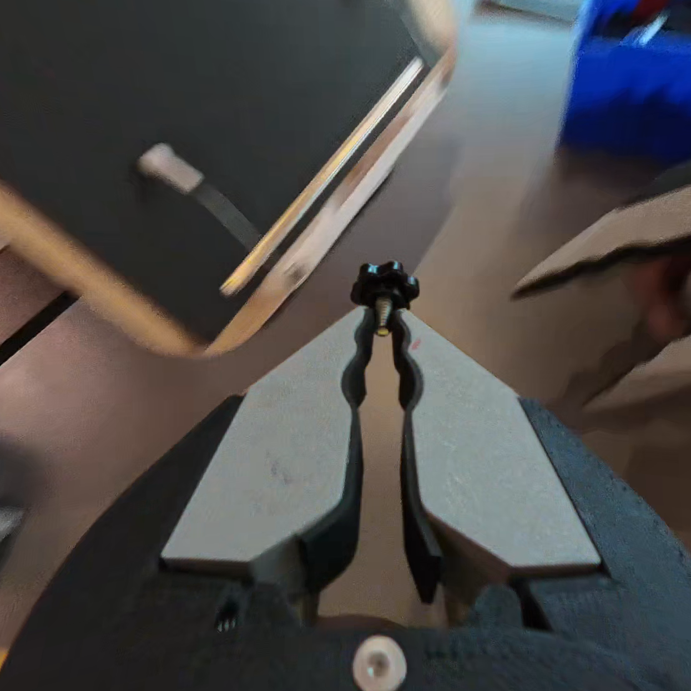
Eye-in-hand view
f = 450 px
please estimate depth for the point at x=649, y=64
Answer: It's roughly 12.1 in from the lens.
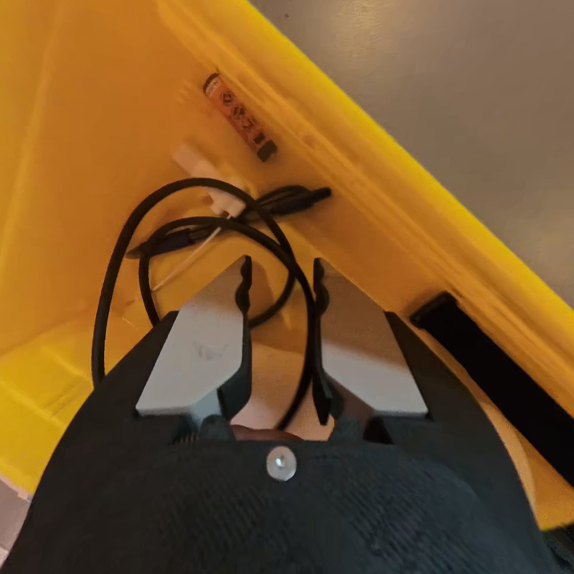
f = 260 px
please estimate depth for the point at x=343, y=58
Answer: It's roughly 4.8 in from the lens.
